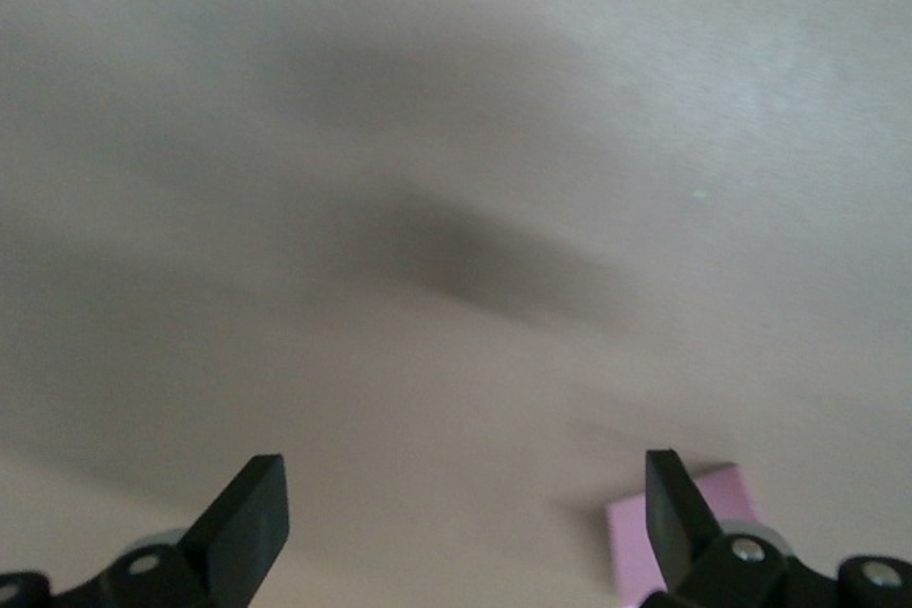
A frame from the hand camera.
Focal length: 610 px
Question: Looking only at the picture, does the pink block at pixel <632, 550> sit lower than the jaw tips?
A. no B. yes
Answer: B

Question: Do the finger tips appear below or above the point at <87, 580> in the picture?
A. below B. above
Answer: B

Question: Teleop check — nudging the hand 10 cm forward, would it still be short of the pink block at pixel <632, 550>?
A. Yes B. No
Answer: B

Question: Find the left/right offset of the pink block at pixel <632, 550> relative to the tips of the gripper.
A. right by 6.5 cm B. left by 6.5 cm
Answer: A

